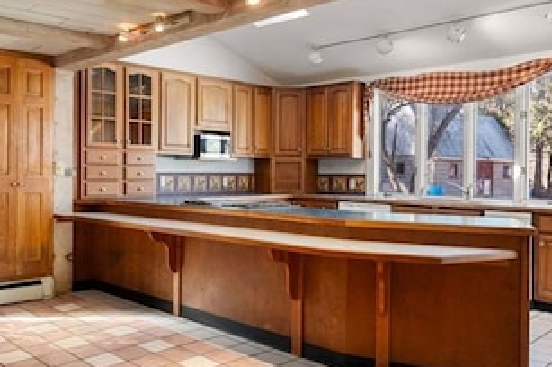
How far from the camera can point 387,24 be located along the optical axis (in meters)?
5.70

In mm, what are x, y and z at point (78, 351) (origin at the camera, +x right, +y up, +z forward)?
(-1362, -1158, 3576)

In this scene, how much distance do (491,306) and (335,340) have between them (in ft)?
3.00

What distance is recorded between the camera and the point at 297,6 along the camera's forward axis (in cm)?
331

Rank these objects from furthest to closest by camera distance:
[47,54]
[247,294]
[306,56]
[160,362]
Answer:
[306,56]
[47,54]
[247,294]
[160,362]

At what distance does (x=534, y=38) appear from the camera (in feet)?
18.6

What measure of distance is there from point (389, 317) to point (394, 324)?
0.18 ft

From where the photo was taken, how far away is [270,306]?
156 inches

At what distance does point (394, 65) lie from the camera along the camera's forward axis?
6.68 m

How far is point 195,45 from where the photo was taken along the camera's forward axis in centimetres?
636

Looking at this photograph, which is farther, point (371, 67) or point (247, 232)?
point (371, 67)

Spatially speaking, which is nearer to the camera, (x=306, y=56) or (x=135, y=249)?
(x=135, y=249)

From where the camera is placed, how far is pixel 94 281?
5488 millimetres

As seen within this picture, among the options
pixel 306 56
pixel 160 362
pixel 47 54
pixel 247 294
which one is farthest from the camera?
pixel 306 56

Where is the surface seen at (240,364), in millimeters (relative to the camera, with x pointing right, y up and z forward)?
(-253, -1164, 3553)

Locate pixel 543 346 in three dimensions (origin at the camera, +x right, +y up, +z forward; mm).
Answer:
(1878, -1175, 4418)

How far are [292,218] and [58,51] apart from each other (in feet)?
9.18

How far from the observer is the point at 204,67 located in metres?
6.46

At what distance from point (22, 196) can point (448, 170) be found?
15.7ft

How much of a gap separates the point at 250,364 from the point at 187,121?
11.1 feet

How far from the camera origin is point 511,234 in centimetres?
325

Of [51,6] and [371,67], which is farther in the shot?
[371,67]

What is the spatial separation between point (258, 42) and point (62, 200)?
2.94 m
